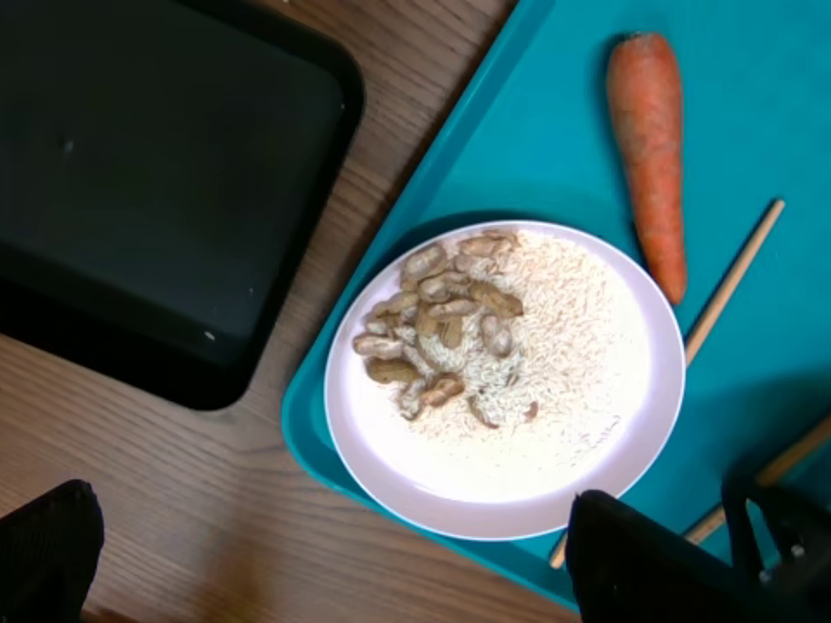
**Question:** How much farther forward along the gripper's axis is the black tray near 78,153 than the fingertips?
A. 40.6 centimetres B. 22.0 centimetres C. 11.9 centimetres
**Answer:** B

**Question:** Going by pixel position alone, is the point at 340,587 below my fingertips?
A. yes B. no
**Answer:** A

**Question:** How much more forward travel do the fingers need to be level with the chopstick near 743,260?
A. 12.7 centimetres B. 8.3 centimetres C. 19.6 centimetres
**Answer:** C

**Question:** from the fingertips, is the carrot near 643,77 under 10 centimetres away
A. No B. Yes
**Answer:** A

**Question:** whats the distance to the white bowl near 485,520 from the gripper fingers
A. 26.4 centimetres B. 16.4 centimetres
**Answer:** A

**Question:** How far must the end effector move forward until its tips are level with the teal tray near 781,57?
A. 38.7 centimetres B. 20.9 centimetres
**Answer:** B

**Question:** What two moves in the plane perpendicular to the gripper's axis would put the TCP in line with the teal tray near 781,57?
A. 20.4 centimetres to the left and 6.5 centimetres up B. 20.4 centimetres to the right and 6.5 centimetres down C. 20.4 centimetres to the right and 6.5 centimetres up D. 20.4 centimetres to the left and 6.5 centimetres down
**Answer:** C

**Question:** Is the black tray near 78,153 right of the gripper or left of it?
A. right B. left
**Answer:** B

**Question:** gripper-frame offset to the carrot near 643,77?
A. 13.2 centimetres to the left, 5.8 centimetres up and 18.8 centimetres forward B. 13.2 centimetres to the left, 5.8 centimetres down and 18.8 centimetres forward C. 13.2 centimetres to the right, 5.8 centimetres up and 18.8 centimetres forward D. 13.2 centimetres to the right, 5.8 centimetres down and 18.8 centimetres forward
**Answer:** C

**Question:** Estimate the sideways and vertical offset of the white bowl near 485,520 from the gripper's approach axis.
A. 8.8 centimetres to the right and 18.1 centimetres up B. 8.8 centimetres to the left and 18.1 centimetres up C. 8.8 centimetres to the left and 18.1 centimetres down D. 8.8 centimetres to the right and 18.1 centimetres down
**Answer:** D

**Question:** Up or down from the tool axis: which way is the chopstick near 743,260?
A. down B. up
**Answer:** A

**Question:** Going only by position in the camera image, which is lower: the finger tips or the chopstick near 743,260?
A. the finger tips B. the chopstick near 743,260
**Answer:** A

